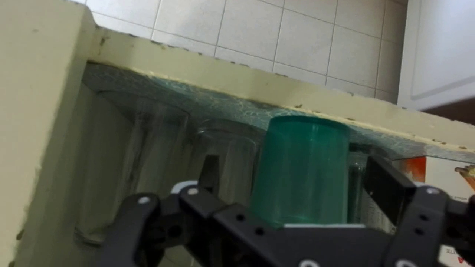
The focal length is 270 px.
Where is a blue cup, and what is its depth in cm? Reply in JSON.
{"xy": [305, 170], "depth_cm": 19.4}
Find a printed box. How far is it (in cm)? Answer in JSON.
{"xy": [451, 178], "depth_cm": 25.5}
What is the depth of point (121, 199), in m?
0.25
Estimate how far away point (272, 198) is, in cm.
19.4
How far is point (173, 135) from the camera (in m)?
0.27
